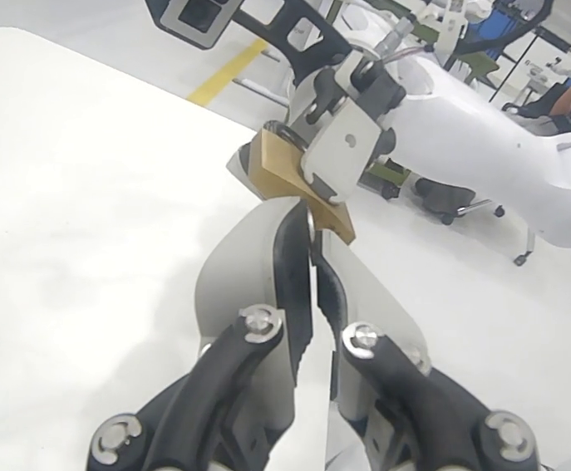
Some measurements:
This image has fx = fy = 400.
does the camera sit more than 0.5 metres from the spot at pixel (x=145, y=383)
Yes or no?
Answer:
no
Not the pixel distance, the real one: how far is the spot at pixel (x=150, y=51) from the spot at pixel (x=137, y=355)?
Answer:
2.315 metres
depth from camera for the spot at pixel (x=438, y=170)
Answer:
0.366 metres
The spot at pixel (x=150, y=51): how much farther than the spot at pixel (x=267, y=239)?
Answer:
2.148 metres
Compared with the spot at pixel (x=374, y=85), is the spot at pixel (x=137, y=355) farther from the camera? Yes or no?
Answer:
yes
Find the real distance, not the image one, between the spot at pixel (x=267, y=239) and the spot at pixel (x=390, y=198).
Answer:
1.973 metres
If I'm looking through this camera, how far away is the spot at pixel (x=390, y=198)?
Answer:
2.003 metres
